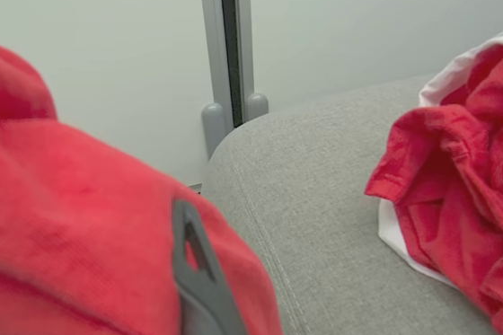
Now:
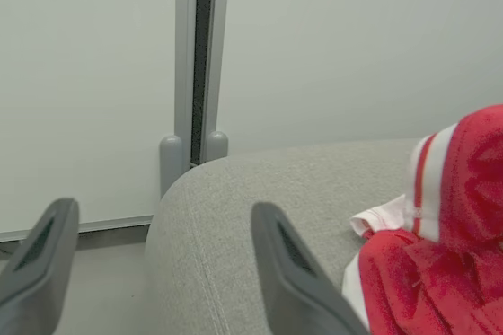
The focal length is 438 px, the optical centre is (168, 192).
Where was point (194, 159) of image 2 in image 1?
[237, 121]
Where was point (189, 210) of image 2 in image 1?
[235, 166]
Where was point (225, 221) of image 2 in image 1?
[268, 171]
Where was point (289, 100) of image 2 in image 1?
[324, 51]
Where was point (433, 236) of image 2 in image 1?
moved
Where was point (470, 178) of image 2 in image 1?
moved
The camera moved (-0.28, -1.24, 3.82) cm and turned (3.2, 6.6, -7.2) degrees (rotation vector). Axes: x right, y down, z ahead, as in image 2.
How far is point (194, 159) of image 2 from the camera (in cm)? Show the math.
Same point in image 1: (237, 121)
Lens distortion: small
With the camera's turn undone = (237, 121) rotated by (-3.2, -6.6, 7.2) degrees = (192, 152)
Shift in y = 152 - 159 = -7 px, too small to triangulate
Estimated depth: about 78.3 cm
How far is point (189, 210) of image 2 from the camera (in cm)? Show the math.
Same point in image 1: (235, 166)
Lens distortion: small
With the camera's turn undone = (235, 166) rotated by (-3.2, -6.6, 7.2) degrees = (185, 196)
Shift in y = 196 - 210 = -14 px
Pixels from centre = 196 - 192 = 4 px
Depth = (focal length * move down - pixels from centre * move ahead) / shift = (438 * (-1.24) - 4 * 3.82) / (-14) = (-543.12 - 15.28) / (-14) = -558.4 / (-14) = 39.9 cm
